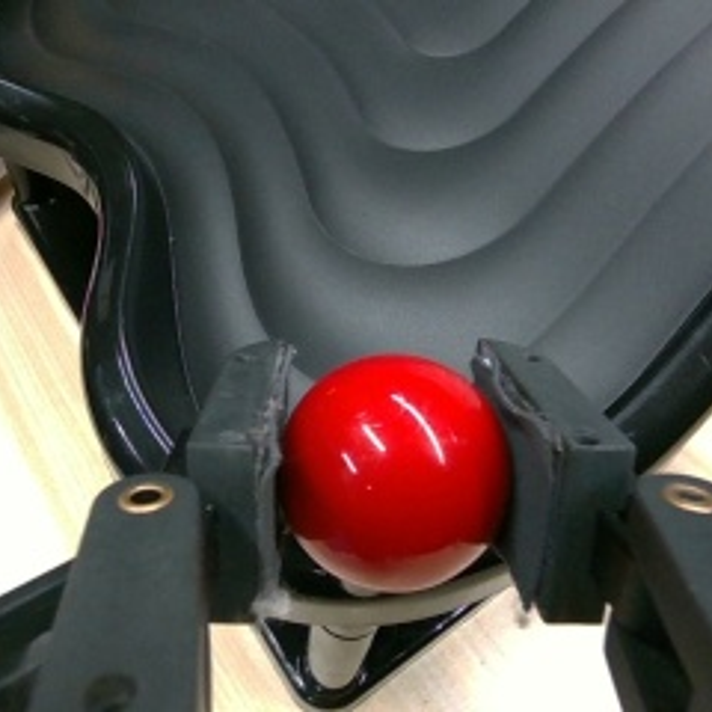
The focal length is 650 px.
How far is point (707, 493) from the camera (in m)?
0.07
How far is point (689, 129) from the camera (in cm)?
13.0
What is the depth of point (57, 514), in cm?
23.1
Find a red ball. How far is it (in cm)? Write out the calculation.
Position in the image: (393, 482)
Edge pixels: (394, 357), (394, 591)
Apparent span = 591 − 357 = 234 px
Physical span ≈ 3.1 cm
Depth = focal length × physical span ÷ apparent span = 650 × 3.1 ÷ 234 = 8.6 cm
